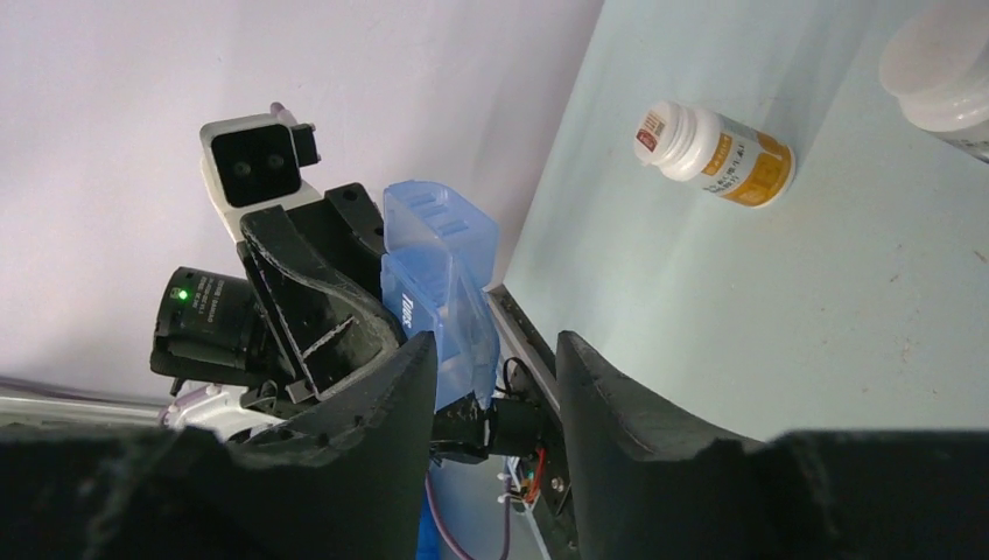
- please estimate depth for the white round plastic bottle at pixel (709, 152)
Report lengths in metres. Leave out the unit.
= 0.315
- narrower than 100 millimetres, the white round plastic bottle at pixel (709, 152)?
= yes
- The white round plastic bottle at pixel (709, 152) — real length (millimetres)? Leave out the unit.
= 111
